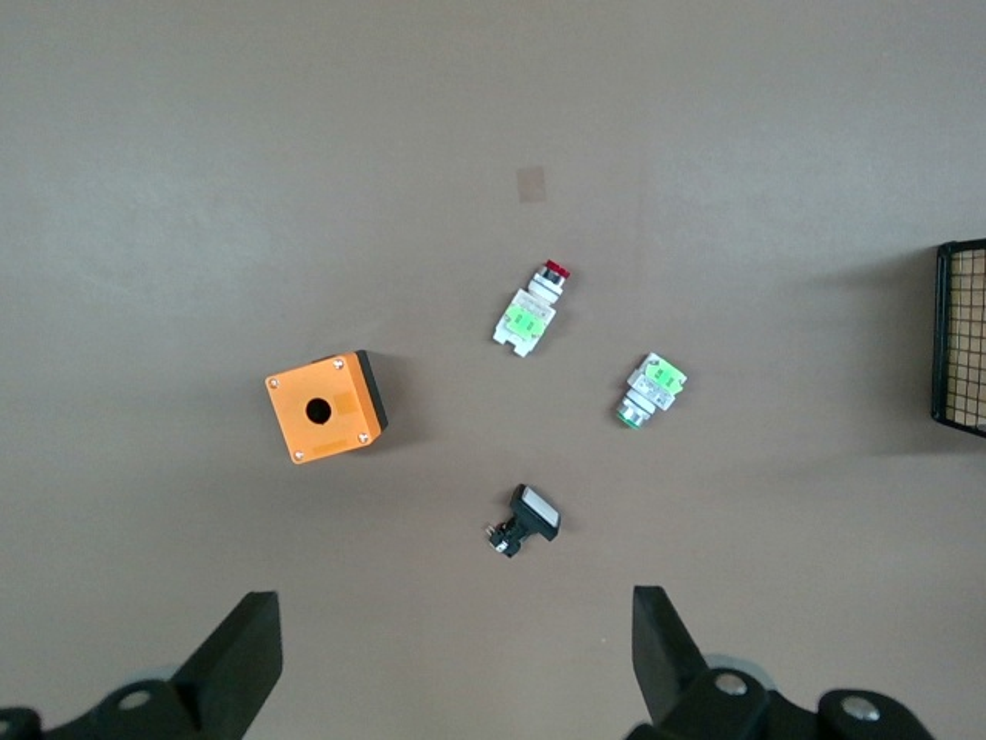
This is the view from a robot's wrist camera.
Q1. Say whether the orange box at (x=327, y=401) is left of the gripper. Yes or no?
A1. yes

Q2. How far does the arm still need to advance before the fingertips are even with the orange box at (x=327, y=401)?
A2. Something like 12.8 inches.

